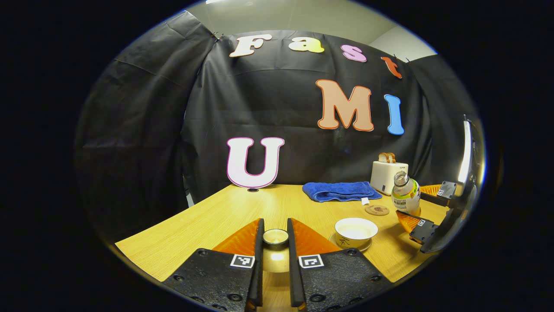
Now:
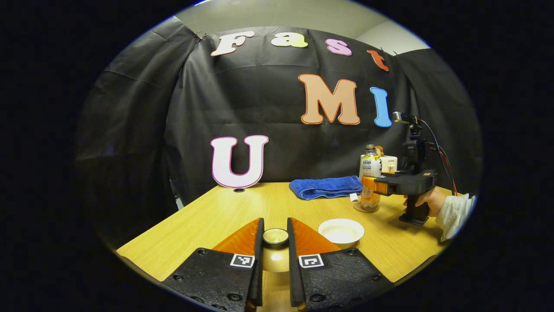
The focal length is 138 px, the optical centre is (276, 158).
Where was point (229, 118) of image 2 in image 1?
[246, 119]
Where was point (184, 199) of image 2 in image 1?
[196, 197]
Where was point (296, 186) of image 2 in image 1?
[310, 189]
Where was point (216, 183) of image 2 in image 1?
[230, 182]
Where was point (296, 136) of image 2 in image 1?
[311, 140]
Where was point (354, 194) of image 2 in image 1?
[366, 198]
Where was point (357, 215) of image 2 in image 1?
[369, 218]
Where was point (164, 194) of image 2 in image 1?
[176, 190]
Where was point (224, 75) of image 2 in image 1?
[243, 76]
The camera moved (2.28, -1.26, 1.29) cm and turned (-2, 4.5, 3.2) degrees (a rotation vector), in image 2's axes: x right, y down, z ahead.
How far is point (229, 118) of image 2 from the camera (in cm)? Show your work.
In image 1: (246, 119)
Lens distortion: too large to triangulate
Depth by eye ≈ 72.0 cm
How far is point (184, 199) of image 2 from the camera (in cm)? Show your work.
In image 1: (196, 197)
Lens distortion: too large to triangulate
Depth by eye ≈ 64.9 cm
